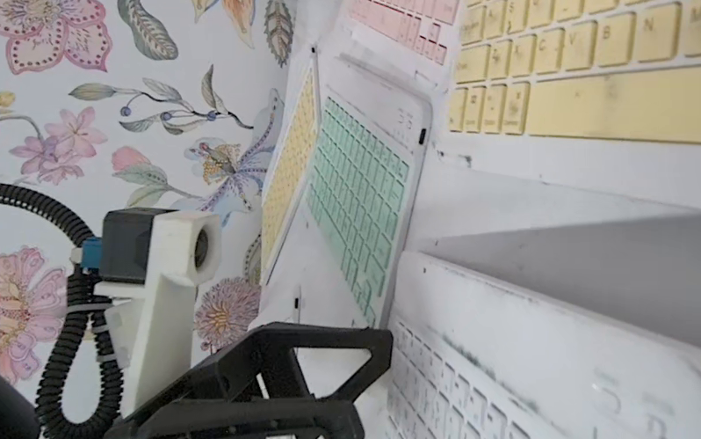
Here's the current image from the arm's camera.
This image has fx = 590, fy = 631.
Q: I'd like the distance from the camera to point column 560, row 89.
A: Its depth is about 0.187 m.
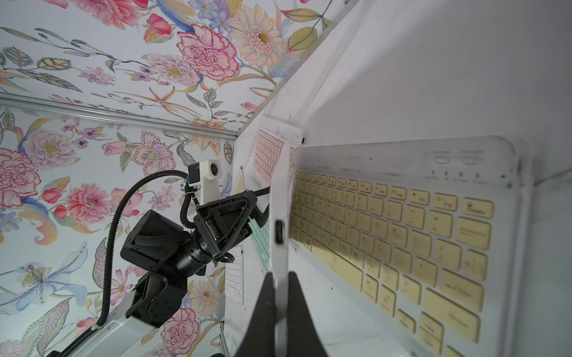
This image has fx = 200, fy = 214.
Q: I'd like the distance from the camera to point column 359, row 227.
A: Its depth is about 0.200 m.
